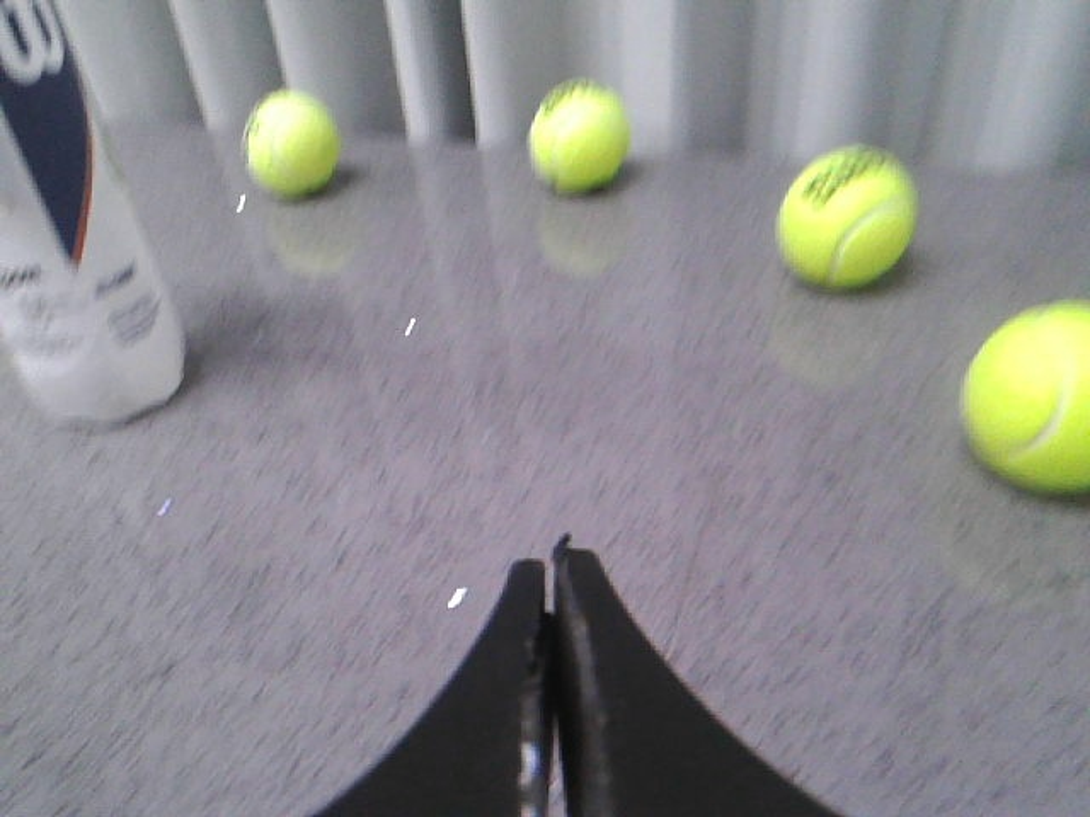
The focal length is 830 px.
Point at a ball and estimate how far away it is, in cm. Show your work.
Location: (845, 225)
Endpoints: (802, 171), (893, 263)
Apparent span = √((893 - 802)² + (263 - 171)²) = 129 px
Real span ≈ 6.5 cm
Depth = focal length · real span / apparent span = 830 · 6.5 / 129 = 41.8 cm
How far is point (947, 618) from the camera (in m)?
0.272
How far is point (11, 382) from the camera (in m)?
0.456
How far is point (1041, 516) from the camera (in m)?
0.303
